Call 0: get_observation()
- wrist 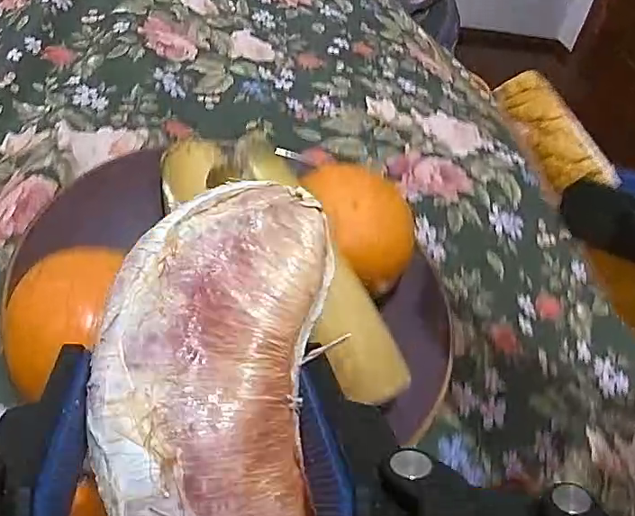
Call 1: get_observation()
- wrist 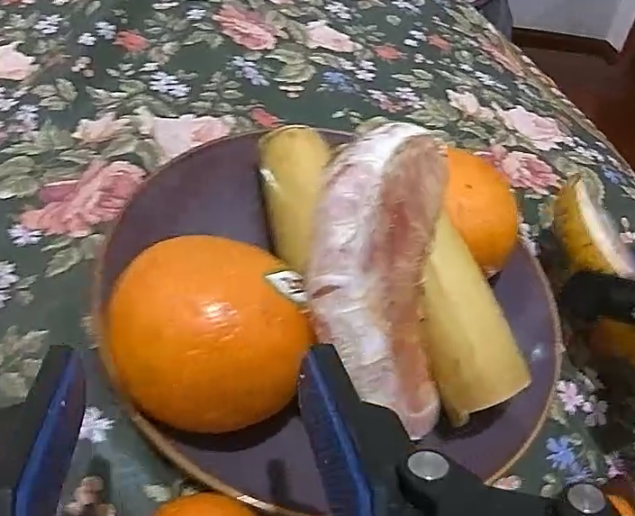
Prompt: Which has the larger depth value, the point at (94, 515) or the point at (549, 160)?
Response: The point at (549, 160).

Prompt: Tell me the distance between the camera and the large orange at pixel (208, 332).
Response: 14.9 cm.

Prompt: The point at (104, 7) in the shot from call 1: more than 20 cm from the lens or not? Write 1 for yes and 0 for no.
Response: 1

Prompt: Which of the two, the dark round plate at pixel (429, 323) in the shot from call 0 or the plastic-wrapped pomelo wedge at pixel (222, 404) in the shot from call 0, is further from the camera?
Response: The dark round plate.

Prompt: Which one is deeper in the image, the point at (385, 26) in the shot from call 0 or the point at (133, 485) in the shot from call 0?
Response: The point at (385, 26) in the shot from call 0.

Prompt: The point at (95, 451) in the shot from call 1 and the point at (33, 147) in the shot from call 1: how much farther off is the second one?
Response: 11.0 cm.

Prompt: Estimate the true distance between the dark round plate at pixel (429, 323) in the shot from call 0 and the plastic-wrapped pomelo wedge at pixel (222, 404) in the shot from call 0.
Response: 16.5 cm.

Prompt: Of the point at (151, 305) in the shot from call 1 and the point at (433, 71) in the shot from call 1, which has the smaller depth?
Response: The point at (151, 305) in the shot from call 1.

